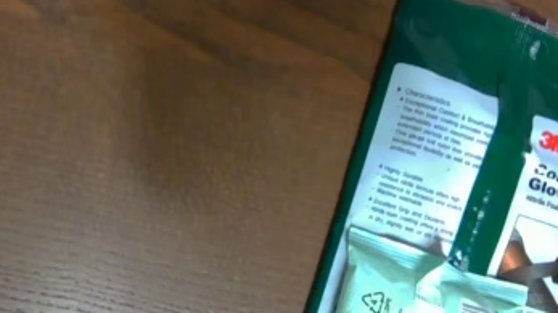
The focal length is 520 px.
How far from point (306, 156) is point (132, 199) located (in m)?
0.078

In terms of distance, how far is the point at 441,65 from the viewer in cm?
23.8

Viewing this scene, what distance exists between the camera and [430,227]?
233 millimetres

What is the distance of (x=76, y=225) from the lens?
0.216 metres

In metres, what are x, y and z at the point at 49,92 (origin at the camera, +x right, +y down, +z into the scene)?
(-0.095, -0.026, 0.215)

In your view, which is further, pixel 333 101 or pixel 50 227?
pixel 333 101

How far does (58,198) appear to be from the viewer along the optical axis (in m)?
0.215

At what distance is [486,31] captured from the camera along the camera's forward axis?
0.246m

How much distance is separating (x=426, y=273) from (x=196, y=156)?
11.1 centimetres

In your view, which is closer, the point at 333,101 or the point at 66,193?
the point at 66,193

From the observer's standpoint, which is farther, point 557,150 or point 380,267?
point 557,150

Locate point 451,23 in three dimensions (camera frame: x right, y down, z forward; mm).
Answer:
(78, -61, 244)

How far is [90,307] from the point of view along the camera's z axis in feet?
0.710

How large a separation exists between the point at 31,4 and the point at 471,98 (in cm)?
19.2

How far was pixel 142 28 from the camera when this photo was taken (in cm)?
22.3

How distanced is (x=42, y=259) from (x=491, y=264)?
0.642 ft

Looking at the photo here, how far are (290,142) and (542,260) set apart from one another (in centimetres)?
12.7

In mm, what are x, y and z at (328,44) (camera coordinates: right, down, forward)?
(22, -50, 239)

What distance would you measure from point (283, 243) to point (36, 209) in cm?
10.6

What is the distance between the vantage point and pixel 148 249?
22.2 cm

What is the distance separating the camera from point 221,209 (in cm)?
22.8
